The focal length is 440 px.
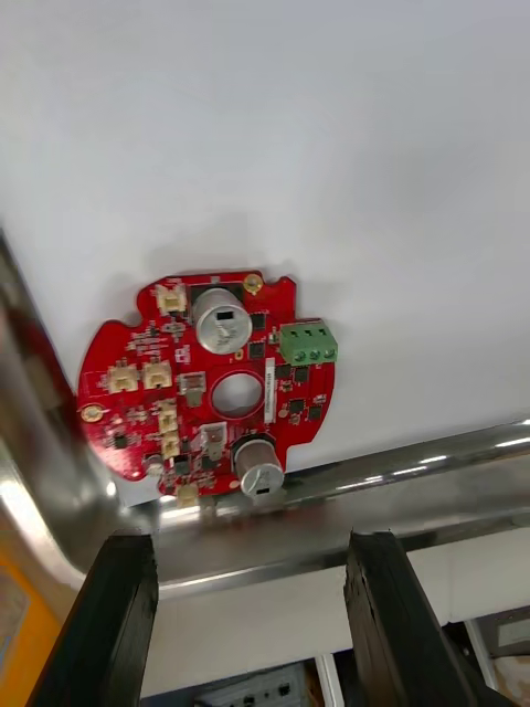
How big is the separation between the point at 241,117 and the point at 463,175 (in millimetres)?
72

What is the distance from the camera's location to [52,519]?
0.487ft

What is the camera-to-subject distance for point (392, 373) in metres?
0.168

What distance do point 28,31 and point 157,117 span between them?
3.6cm

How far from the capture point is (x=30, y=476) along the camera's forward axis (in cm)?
14.2

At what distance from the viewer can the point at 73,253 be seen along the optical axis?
134 mm

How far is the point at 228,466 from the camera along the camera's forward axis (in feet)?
0.556

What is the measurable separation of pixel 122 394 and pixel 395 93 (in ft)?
0.409

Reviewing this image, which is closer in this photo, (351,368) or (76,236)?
(76,236)

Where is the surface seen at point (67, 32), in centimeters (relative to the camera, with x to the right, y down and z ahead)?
(-4.8, -7.9, 10.9)

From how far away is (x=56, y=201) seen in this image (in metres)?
0.127

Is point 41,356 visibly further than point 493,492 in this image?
No

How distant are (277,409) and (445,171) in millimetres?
98

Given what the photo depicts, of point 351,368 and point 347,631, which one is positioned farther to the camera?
point 347,631

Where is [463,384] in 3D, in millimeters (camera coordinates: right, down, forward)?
(84, 17, 174)

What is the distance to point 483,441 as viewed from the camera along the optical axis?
7.32 inches

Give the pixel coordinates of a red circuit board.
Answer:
(210,382)

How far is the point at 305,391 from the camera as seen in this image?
0.163 meters
